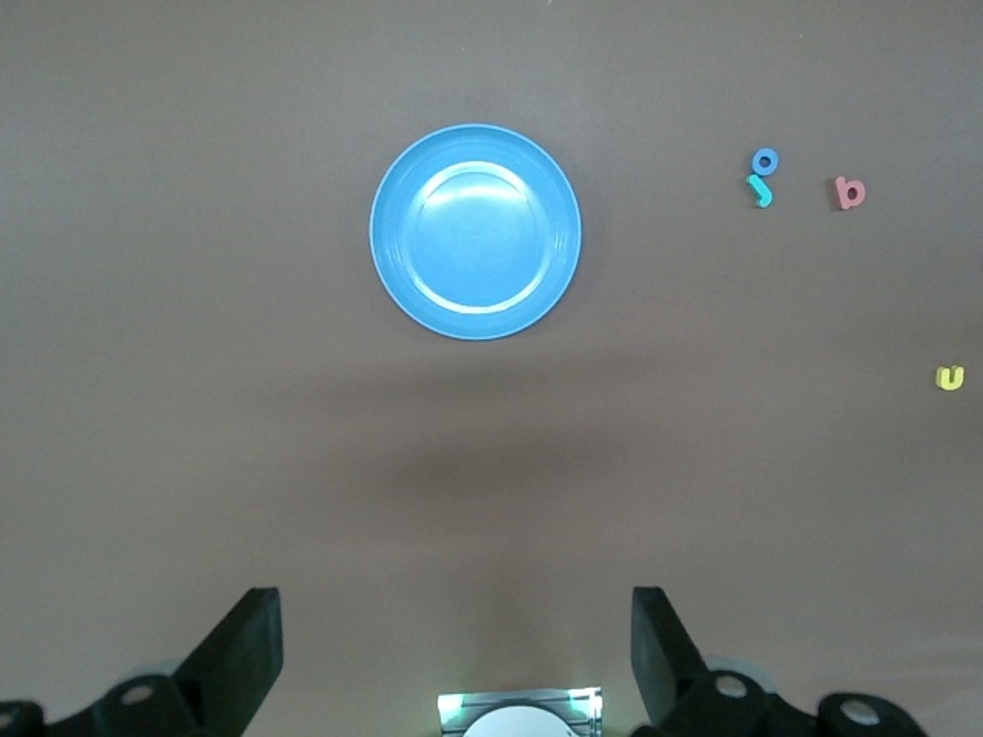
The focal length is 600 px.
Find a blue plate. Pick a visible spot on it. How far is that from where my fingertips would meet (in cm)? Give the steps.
Where the fingertips would meet: pixel (458, 600), depth: about 16.4 cm
Blue plate: pixel (476, 214), depth: about 56.9 cm
Ahead = object depth - fingertip depth = 56.9 - 16.4 = 40.5 cm
Right of the fingertips: about -0.8 cm
Down from the fingertips: about -21.6 cm
Total distance = sqrt(ahead^2 + right^2 + down^2) = sqrt(40.5^2 + (-0.8)^2 + (-21.6)^2) = 45.9 cm
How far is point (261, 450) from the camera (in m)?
0.623
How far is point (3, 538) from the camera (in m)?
0.640
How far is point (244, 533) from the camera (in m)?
0.644
